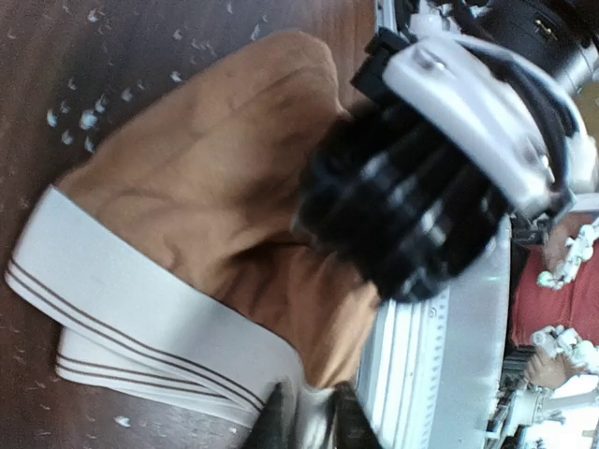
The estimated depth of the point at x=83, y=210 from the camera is 90 mm.
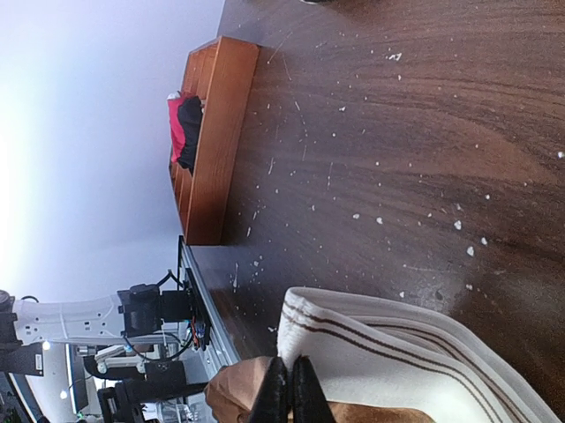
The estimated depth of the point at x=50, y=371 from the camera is 2857 mm.
